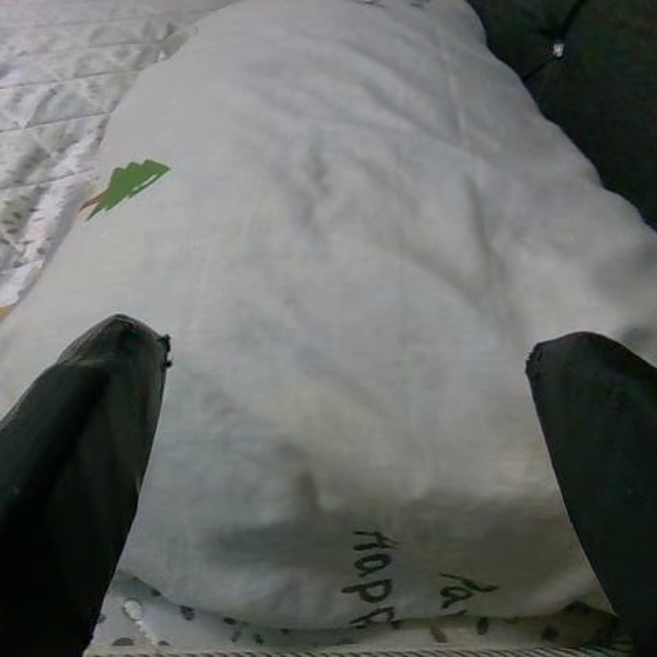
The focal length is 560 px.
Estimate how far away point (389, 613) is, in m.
0.254
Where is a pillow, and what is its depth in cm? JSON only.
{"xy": [374, 205], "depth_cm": 23.2}
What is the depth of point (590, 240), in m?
0.222
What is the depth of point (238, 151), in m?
0.265
